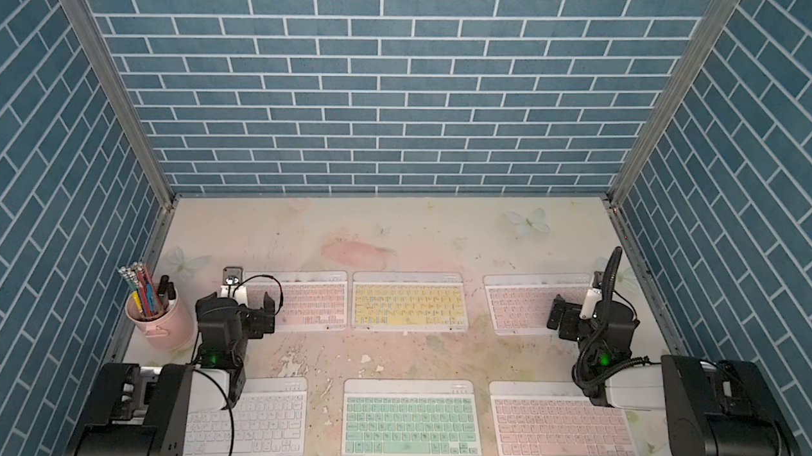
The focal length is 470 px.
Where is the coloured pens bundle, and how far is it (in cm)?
(151, 301), 88.3 cm
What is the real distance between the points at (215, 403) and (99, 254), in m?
0.499
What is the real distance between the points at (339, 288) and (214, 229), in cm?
36.1
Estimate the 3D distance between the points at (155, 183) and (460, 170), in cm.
78.1
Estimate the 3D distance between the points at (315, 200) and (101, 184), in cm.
49.0
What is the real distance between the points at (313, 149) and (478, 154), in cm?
41.1
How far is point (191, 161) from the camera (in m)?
1.190
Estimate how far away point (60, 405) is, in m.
0.846
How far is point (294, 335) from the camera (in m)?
0.983
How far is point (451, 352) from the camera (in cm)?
96.1
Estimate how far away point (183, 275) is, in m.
1.078
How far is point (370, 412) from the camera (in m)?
0.878
